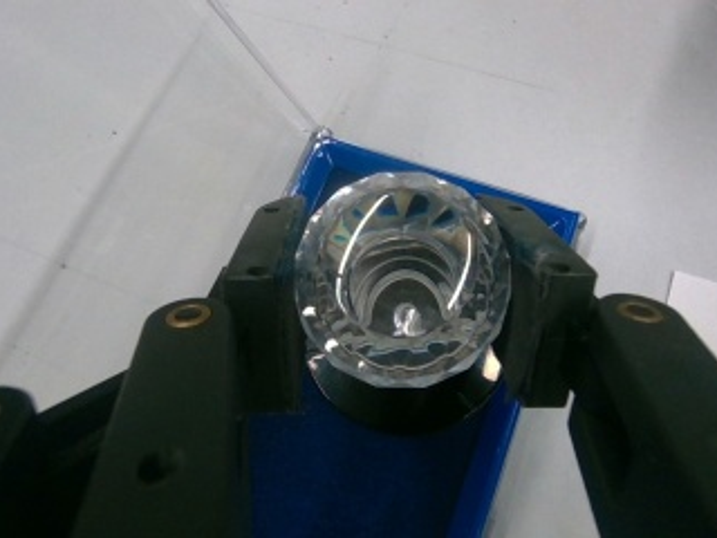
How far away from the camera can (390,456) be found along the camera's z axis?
4.92 inches

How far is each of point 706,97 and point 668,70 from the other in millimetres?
15

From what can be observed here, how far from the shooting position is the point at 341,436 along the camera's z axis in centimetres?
12.8

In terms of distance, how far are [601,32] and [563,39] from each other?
0.014m

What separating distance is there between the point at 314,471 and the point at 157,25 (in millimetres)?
181

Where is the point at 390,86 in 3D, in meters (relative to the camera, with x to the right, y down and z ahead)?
(0.012, -0.066, 0.176)

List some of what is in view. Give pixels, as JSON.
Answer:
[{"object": "faceted clear crystal knob", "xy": [402, 294]}]

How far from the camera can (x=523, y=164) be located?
0.161 metres

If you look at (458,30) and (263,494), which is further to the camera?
(458,30)

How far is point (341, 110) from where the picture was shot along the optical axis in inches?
6.88

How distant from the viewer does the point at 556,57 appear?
0.172m

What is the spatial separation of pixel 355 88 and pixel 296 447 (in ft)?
0.406

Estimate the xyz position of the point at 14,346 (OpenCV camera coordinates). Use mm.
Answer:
(-114, 26, 161)

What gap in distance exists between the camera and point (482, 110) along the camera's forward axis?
6.63 inches

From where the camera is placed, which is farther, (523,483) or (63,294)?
(63,294)

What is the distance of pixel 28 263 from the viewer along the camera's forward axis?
17.0cm

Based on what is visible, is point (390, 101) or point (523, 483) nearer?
point (523, 483)

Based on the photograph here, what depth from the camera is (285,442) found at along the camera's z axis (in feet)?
0.422
